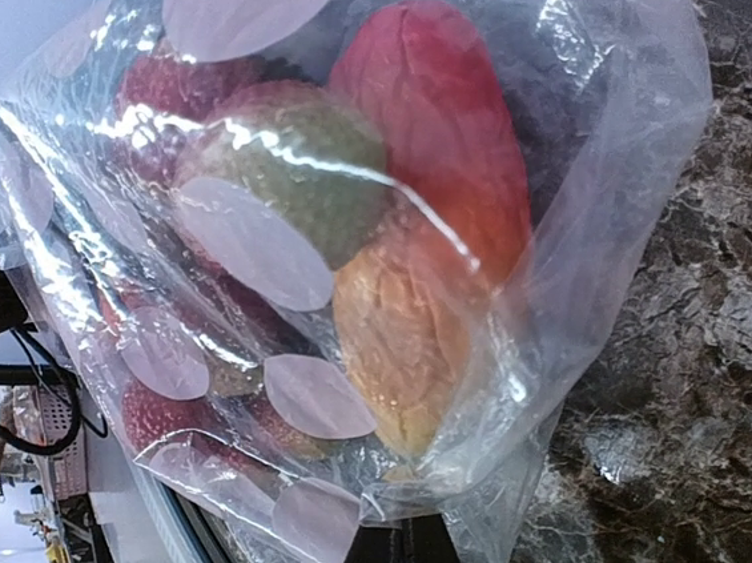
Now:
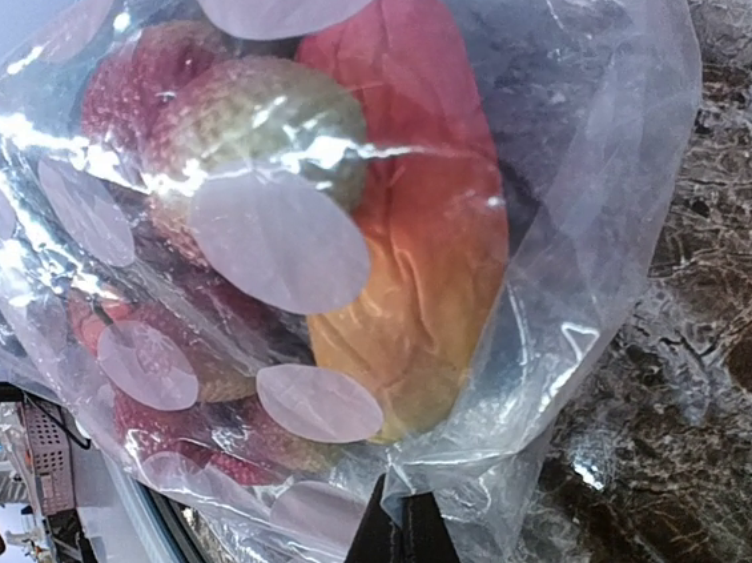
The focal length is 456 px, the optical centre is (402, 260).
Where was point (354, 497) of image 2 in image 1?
hidden
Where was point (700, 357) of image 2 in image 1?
out of view
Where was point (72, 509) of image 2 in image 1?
[84, 493]
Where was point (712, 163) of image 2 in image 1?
out of view
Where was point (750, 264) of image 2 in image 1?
out of view
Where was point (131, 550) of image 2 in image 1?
[147, 542]
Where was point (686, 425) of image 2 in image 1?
out of view
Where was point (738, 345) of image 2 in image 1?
out of view
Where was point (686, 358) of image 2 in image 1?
out of view
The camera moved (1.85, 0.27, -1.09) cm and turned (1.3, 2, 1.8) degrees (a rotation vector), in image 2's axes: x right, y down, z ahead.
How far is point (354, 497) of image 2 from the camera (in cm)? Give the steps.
Match in image 1: hidden, so can't triangulate
Estimated depth ~ 11.0 cm
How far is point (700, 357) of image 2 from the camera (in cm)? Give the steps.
Match in image 1: out of view, so can't triangulate
Estimated depth ~ 8.1 cm
